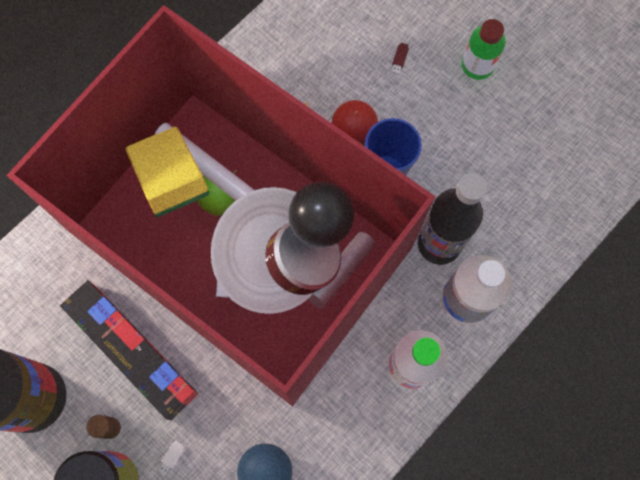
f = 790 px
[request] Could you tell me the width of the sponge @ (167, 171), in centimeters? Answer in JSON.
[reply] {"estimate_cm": 6.7}
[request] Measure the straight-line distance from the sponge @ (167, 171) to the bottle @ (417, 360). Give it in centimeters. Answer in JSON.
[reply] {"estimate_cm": 35.8}
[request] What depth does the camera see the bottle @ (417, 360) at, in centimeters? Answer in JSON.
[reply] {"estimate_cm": 87.0}
